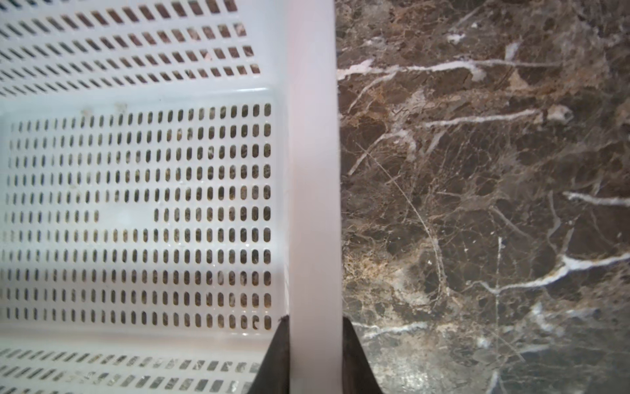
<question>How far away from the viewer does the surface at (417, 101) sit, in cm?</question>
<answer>approx. 17.8 centimetres</answer>
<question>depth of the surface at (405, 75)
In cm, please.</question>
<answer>approx. 18.1 centimetres</answer>
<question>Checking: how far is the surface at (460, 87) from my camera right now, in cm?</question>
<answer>approx. 17.5 centimetres</answer>
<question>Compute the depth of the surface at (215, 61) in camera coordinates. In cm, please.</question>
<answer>approx. 16.1 centimetres</answer>
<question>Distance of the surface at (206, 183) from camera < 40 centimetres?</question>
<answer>yes</answer>
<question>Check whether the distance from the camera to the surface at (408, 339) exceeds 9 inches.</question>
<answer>no</answer>
